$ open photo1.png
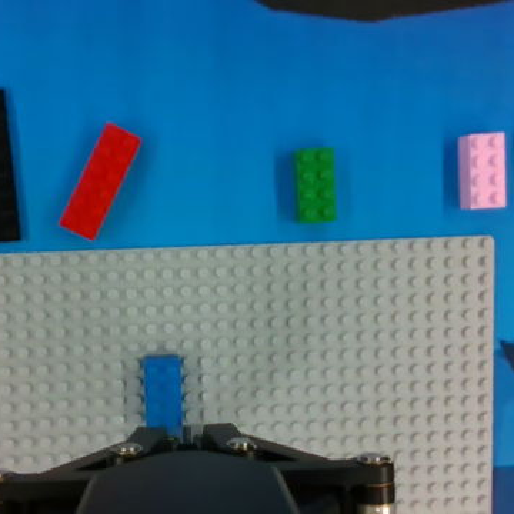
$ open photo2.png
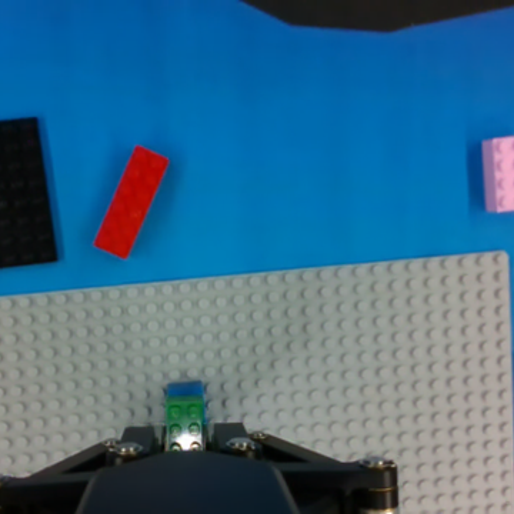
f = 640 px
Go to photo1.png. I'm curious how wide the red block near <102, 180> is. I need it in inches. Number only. 0.6
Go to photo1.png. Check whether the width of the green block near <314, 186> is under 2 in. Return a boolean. true
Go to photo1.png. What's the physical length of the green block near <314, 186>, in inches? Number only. 1.2
